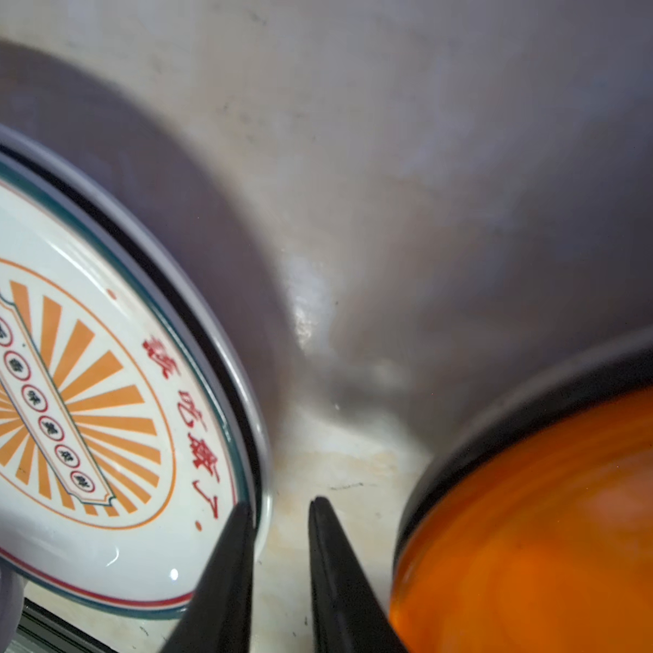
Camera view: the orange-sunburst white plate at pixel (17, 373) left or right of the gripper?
Left
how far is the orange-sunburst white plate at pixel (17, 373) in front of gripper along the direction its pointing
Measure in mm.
45 mm
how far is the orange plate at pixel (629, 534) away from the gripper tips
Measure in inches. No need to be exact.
3 in
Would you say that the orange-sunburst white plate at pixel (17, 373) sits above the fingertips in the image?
Yes
